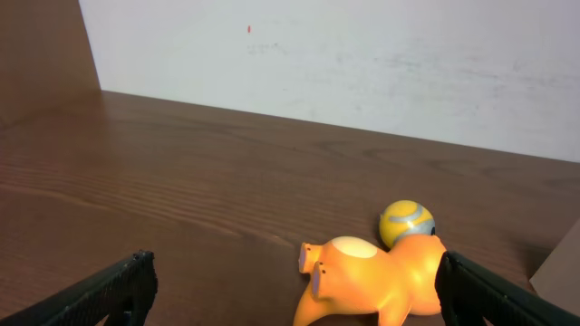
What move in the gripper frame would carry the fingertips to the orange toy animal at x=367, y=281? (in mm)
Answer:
right by 57, then down by 104, then forward by 88
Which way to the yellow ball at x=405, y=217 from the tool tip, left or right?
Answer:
right
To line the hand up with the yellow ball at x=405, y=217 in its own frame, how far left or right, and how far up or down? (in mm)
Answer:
right by 117, then down by 110
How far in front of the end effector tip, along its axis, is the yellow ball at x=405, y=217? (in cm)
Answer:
17.6
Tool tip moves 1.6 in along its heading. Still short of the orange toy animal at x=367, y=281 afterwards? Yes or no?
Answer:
Yes.
